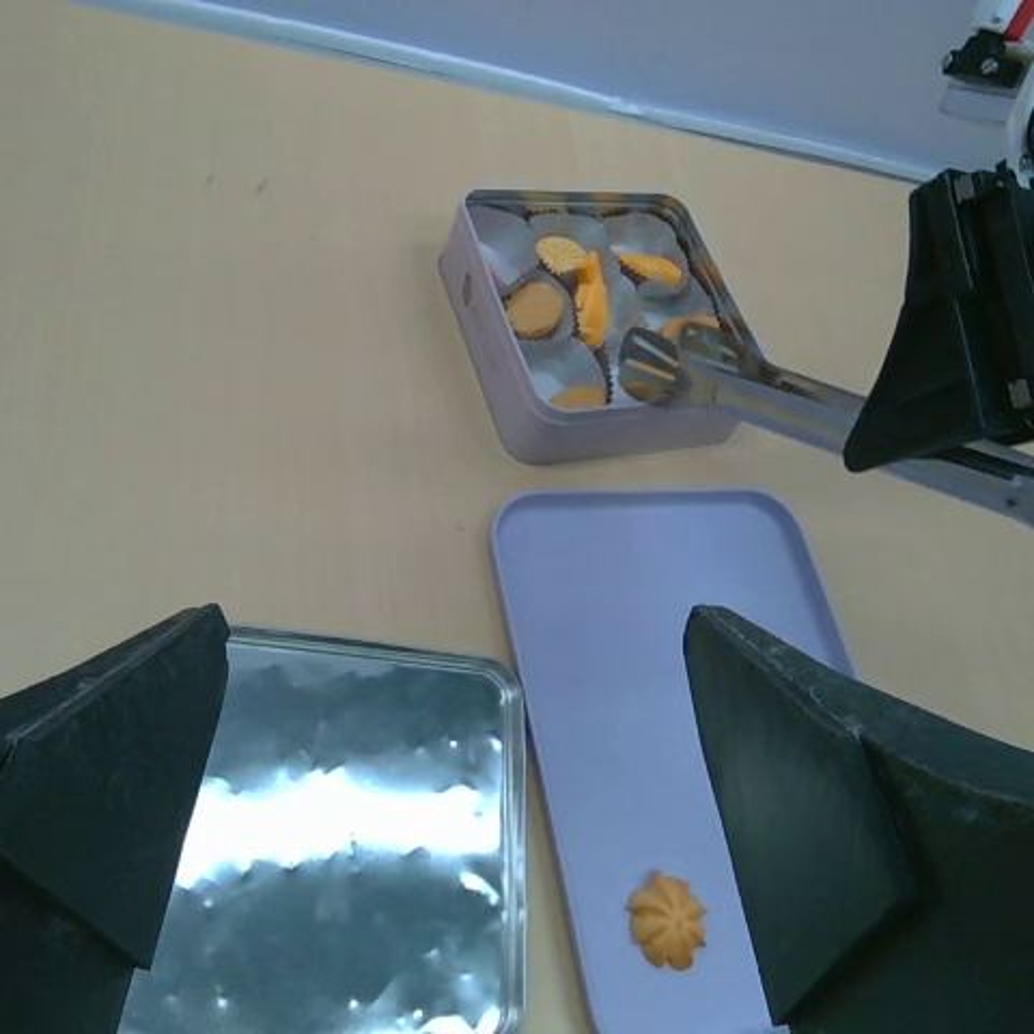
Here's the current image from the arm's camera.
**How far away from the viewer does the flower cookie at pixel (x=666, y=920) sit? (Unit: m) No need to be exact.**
Along the camera's viewing axis, the flower cookie at pixel (x=666, y=920) is 0.41 metres out.

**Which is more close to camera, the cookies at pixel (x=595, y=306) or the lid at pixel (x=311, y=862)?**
Between the cookies at pixel (x=595, y=306) and the lid at pixel (x=311, y=862), the one more in the foreground is the lid.

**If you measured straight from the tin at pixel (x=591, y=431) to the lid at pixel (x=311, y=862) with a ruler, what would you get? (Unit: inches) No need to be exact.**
A straight line from the tin at pixel (x=591, y=431) to the lid at pixel (x=311, y=862) would be 11 inches long.

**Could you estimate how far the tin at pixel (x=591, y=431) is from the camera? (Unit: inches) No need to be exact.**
From where the picture was taken, the tin at pixel (x=591, y=431) is about 20 inches away.

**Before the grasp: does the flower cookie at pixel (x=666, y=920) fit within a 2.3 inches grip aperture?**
Yes

